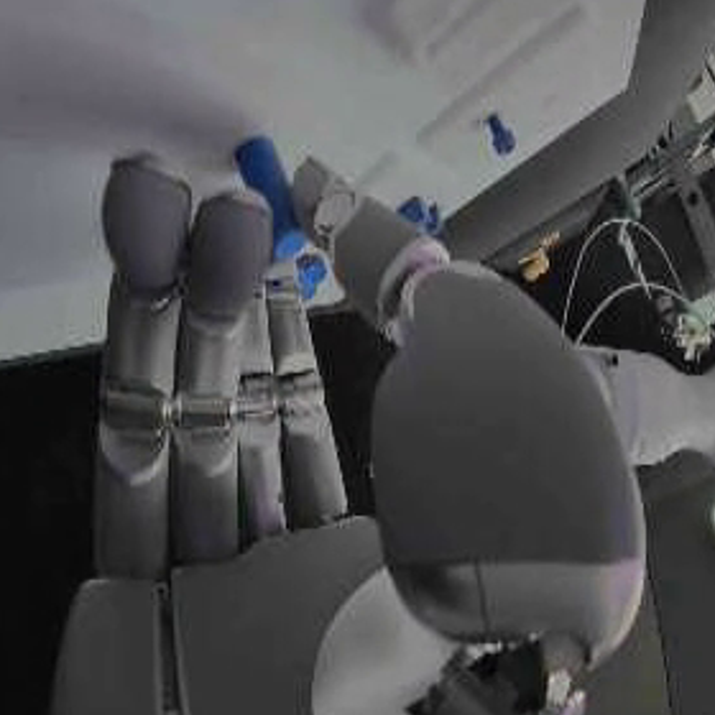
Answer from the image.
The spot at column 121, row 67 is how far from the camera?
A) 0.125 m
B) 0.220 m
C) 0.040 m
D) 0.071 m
D)
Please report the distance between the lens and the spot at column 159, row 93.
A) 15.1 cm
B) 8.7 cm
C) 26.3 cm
B)
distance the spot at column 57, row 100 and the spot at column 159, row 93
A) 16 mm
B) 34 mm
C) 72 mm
B)
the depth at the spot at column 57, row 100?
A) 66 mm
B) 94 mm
A)
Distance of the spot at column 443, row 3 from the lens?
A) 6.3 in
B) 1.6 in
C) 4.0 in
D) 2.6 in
C)
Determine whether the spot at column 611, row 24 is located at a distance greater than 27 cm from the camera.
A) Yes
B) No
B)
